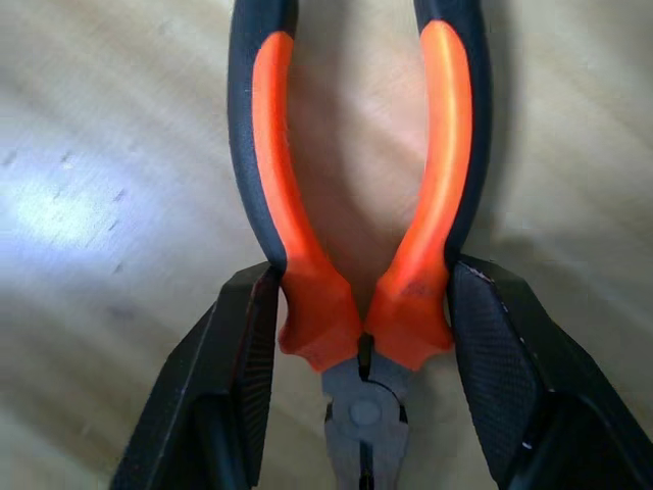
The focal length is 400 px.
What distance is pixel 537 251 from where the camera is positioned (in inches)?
3.84

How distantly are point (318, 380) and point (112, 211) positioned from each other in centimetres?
7.1

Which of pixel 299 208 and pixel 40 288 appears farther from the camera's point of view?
pixel 40 288

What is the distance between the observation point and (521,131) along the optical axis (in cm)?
9.4

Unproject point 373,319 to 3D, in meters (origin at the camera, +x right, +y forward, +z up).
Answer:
(0.012, 0.091, -0.017)

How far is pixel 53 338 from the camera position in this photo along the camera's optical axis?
0.115 metres

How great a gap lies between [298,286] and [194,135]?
0.151ft

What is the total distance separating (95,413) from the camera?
0.118 meters

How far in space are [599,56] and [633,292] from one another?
5.8 cm

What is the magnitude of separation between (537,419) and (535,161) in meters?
0.060

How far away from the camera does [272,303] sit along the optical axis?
86 millimetres

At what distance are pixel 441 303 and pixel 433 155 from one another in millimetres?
33

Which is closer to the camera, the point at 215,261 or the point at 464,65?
the point at 464,65

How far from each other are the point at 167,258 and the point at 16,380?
0.062 meters

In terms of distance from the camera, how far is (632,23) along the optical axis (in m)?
0.091

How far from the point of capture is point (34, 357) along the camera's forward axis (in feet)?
0.381

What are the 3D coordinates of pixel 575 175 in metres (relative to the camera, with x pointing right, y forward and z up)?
(0.061, 0.096, 0.016)

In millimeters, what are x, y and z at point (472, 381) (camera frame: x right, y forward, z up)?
(30, 80, -28)

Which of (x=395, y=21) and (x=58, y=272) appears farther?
(x=58, y=272)

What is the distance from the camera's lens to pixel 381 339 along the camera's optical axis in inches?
3.56

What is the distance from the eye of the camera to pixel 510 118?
9.4cm
